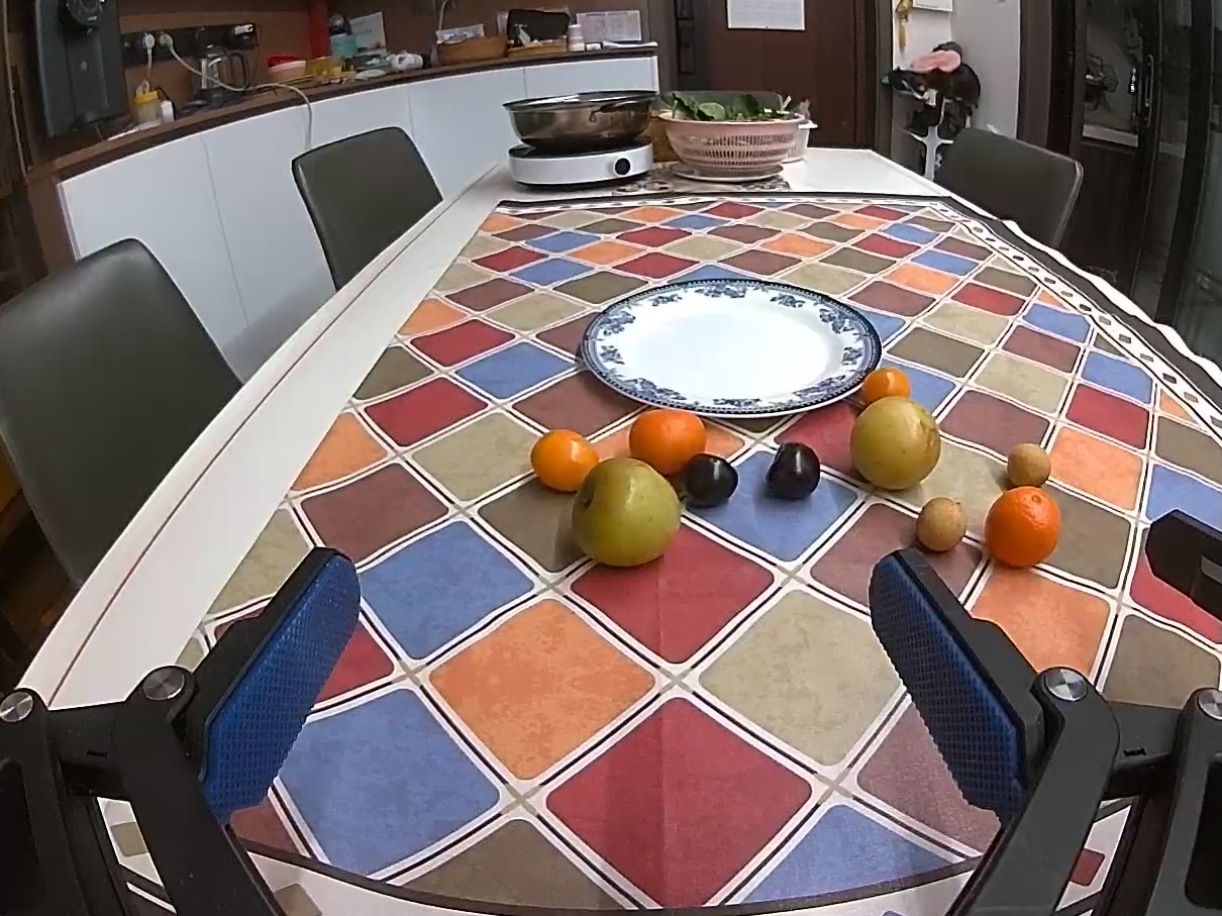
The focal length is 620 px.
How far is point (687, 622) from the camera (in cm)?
25.0
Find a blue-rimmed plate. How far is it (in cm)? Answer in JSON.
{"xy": [697, 344], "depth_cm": 46.9}
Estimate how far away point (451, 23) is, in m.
2.115
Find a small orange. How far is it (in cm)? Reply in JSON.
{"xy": [562, 459], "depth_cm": 32.2}
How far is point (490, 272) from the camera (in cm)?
65.9
